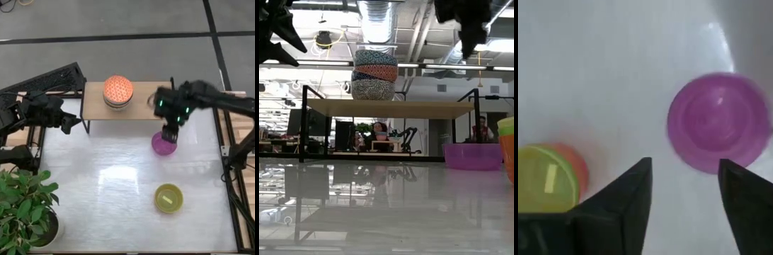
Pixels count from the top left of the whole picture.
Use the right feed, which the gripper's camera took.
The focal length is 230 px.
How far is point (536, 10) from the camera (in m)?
0.315
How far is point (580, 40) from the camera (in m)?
0.316
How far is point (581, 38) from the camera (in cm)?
31.5
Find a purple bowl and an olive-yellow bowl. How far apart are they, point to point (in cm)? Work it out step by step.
Purple bowl: pixel (719, 122), depth ≈ 30.9 cm
Olive-yellow bowl: pixel (531, 178), depth ≈ 33.2 cm
Difference across the image ≈ 28.0 cm
Depth difference = 33.2 - 30.9 = 2.3 cm
Total distance = √(difference across the image² + depth difference²) = √(28.0² + 2.3²) = 28.1 cm
